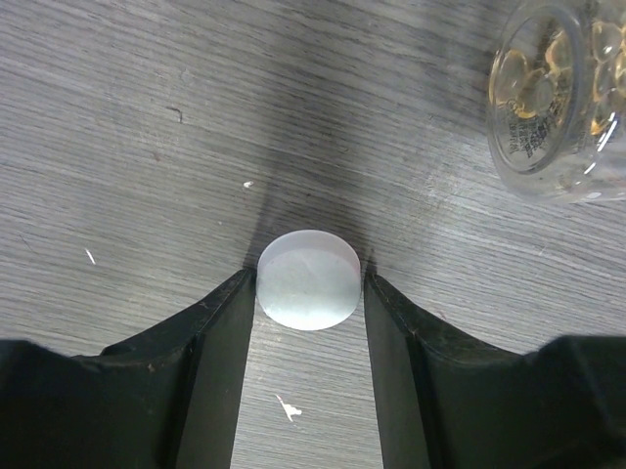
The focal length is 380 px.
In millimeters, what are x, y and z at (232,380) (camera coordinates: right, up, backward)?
(-23, -42, -110)

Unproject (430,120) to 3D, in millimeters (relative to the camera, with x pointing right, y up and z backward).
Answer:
(36, 35, -117)

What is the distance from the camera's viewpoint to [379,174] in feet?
0.414

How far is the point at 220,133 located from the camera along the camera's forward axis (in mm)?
119

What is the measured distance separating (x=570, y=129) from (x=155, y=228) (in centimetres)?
12.6

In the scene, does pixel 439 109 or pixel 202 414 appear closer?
pixel 202 414

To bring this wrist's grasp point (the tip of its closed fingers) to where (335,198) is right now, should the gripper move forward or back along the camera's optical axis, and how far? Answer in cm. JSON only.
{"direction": "back", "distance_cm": 1.9}

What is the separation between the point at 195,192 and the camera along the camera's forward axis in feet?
0.426

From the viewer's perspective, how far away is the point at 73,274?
0.487ft

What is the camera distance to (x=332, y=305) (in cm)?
14.0

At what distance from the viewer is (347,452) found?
0.216 meters

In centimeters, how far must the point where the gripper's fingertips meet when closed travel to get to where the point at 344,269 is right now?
2.1

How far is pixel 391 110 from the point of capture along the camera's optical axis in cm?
11.5

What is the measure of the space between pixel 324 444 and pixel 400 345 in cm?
15.1

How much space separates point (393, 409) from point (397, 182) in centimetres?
7.0

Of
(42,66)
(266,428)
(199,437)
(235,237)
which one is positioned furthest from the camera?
(266,428)

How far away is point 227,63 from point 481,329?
5.64 inches

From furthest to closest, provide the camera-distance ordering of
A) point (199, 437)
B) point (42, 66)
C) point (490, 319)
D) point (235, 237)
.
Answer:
1. point (490, 319)
2. point (235, 237)
3. point (42, 66)
4. point (199, 437)

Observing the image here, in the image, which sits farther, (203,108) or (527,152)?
(203,108)

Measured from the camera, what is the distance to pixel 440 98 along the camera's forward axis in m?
0.113

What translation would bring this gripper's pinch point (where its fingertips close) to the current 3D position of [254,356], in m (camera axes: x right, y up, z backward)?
(-0.024, -0.037, -0.024)

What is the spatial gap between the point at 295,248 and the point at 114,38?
0.267ft

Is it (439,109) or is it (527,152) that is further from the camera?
(439,109)

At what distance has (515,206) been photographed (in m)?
0.132

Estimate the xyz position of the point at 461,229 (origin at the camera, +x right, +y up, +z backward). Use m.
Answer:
(0.053, 0.003, -0.137)

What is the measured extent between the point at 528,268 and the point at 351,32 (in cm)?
10.8

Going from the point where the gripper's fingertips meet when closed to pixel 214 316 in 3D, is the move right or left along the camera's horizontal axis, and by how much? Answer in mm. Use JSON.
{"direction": "left", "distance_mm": 23}
